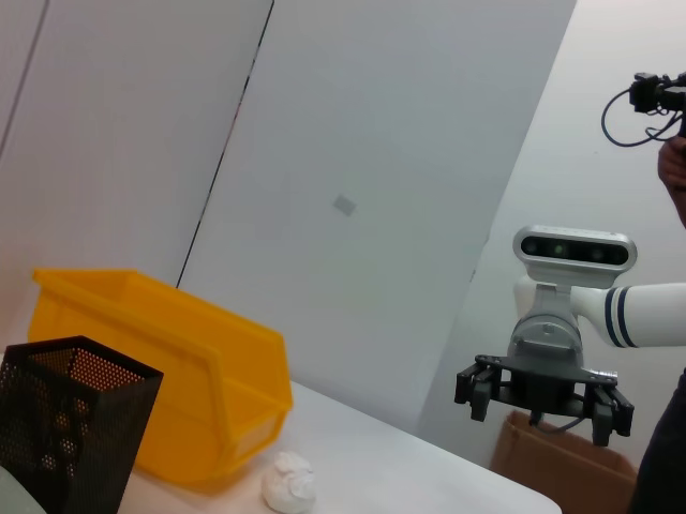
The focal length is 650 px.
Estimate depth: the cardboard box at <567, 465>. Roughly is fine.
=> 2257mm
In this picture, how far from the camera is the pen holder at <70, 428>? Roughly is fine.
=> 380mm
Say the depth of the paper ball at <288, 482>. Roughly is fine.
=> 544mm
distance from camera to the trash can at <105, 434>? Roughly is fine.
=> 396mm
